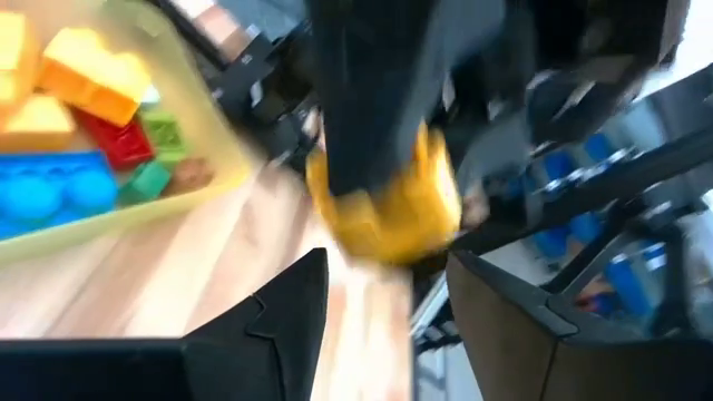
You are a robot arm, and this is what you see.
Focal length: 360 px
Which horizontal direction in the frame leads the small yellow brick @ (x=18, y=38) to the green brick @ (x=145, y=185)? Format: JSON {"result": "right"}
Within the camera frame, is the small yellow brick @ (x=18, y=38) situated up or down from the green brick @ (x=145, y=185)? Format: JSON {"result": "up"}
